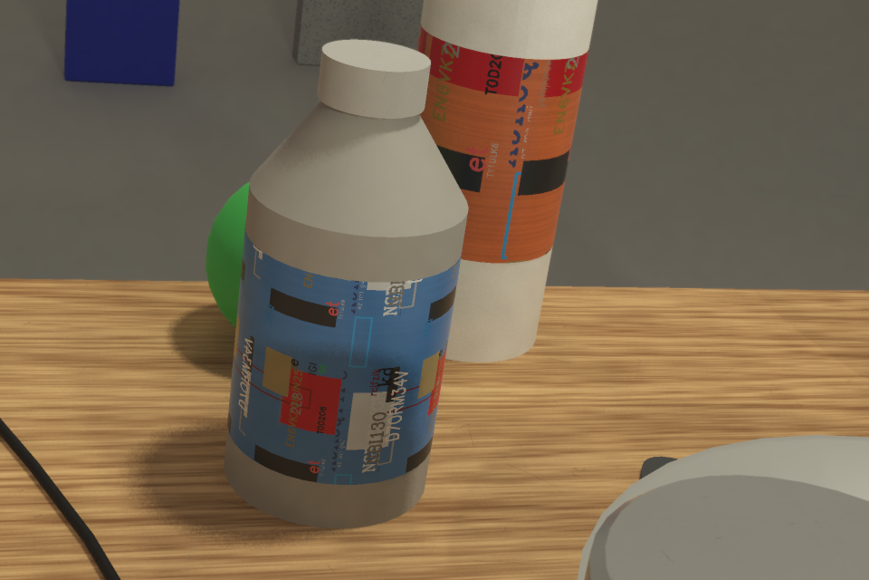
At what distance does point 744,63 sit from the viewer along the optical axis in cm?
377.8

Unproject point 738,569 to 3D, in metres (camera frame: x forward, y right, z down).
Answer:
(0.217, 0.045, 0.041)

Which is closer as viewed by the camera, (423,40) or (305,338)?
(305,338)

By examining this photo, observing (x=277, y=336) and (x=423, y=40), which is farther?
(x=423, y=40)

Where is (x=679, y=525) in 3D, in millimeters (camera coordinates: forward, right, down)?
(226, 38, 36)

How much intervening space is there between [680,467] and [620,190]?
233.6 cm

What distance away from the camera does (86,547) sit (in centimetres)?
40.0

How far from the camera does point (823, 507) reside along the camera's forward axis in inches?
9.31

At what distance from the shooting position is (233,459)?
0.433 metres

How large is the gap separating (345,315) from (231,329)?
0.476 feet

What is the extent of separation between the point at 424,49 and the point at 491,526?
0.169 m

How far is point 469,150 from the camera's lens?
1.646ft

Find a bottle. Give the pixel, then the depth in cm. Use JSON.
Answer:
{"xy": [346, 300], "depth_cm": 39.4}

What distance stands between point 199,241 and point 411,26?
1.149 m

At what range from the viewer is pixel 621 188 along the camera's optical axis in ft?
9.030

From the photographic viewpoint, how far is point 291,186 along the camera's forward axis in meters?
0.394

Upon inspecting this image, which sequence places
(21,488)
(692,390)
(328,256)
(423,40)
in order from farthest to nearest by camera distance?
(692,390), (423,40), (21,488), (328,256)

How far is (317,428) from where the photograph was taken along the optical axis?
1.347 feet
